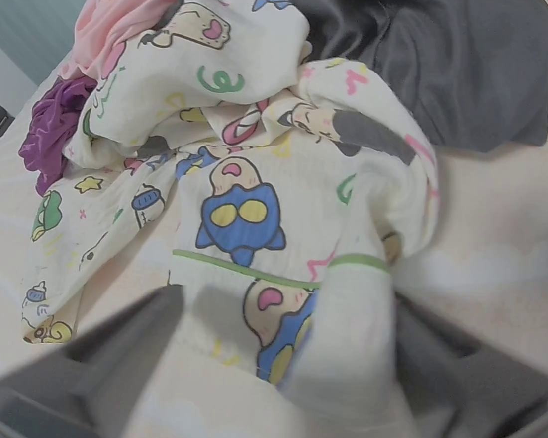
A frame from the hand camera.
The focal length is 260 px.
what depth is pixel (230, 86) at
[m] 0.111
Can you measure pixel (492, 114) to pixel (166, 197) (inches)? 7.2
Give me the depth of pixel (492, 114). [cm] 7.9
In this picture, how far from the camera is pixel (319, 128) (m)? 0.109
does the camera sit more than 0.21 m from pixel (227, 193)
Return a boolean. False
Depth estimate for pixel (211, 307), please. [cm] 10.8
